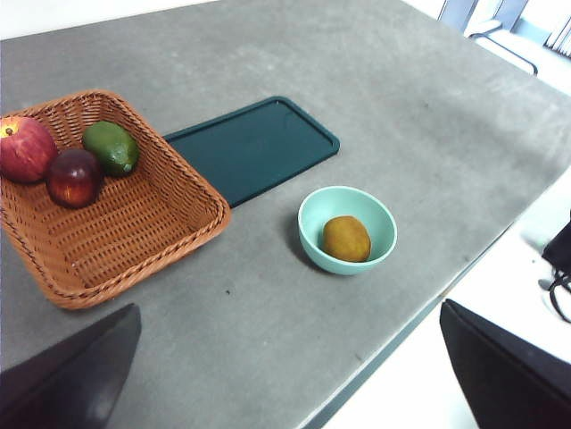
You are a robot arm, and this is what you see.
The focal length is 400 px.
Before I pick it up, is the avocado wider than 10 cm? No.
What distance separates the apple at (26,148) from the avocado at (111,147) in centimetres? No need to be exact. 9 cm.
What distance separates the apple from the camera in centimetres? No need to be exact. 45 cm.
